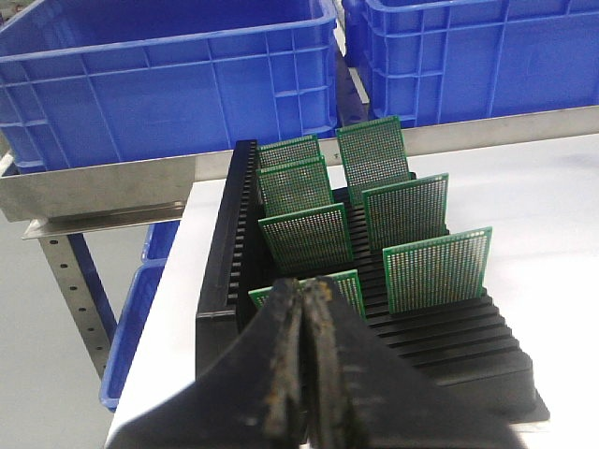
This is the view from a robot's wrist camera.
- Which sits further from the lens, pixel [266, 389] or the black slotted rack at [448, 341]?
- The black slotted rack at [448, 341]
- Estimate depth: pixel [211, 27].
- 0.809 metres
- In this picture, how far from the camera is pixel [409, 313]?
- 0.306 metres
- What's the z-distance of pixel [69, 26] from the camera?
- 0.772 metres
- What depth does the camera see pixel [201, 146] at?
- 0.586 metres
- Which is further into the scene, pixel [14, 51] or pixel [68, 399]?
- Pixel [68, 399]
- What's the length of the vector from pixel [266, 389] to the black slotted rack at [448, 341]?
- 0.239 metres
